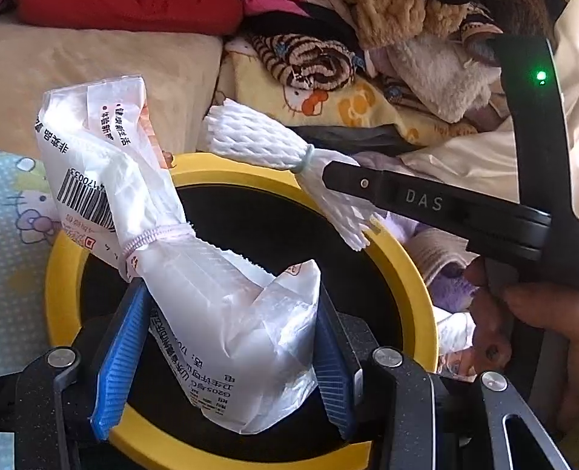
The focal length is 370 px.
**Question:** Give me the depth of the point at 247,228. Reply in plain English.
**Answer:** The point at 247,228 sits about 34.6 centimeters away.

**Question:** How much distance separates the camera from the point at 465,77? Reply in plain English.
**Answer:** Depth: 67.0 centimeters.

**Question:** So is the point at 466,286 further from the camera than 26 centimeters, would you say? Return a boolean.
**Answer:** true

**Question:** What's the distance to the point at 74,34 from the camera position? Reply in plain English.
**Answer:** Looks like 54.8 centimeters.

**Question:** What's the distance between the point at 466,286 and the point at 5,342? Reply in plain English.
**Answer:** 52.4 centimeters

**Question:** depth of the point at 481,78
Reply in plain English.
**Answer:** Approximately 66.4 centimeters.

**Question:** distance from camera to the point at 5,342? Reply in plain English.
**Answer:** That's 16.9 centimeters.

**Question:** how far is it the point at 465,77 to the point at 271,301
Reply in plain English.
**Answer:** Around 75.9 centimeters.

